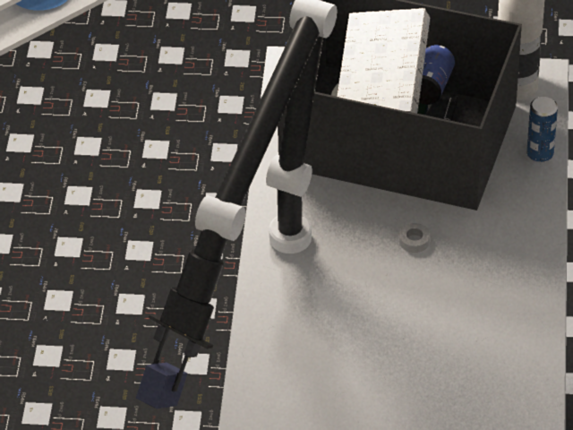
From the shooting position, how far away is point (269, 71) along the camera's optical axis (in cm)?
516.6

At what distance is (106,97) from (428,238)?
5.270 feet

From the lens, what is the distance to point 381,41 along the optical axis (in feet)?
16.10

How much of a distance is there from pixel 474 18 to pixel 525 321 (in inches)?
24.85

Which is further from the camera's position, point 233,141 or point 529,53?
point 233,141

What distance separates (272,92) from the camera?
4.46m

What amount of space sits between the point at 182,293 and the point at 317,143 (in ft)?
2.15

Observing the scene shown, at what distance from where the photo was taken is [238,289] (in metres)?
4.76

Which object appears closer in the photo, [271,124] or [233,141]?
[271,124]

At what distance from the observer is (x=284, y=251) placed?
4816 mm

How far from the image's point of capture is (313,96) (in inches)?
182.70

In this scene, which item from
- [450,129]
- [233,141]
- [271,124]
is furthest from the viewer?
[233,141]

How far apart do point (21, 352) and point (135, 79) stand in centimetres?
89.9

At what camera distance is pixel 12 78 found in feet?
20.58

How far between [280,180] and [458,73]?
0.56 m

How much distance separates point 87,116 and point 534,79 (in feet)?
4.83

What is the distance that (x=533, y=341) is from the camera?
466.5 cm

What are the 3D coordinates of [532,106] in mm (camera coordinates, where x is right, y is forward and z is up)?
(471, 4894, 208)

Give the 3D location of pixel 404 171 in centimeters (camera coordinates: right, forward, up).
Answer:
(22.5, 487.8, 8.3)

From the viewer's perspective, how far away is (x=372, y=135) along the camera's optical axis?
4836 millimetres

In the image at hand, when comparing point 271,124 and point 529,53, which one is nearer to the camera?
point 271,124

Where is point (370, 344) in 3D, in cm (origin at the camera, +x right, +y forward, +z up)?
(15.3, 466.7, -23.6)

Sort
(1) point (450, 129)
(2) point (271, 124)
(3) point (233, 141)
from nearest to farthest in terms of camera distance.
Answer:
1. (2) point (271, 124)
2. (1) point (450, 129)
3. (3) point (233, 141)
